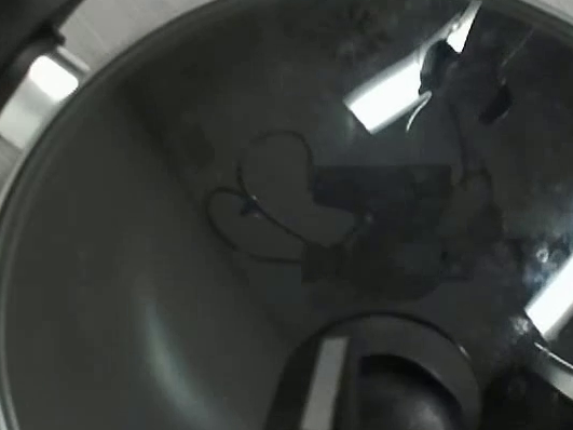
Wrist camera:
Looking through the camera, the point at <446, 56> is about 23.3 cm away.
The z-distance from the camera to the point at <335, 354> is 14.7 cm.
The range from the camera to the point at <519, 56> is 22.8 cm.
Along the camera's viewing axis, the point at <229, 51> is 24.3 cm out.
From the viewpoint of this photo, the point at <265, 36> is 24.0 cm away.
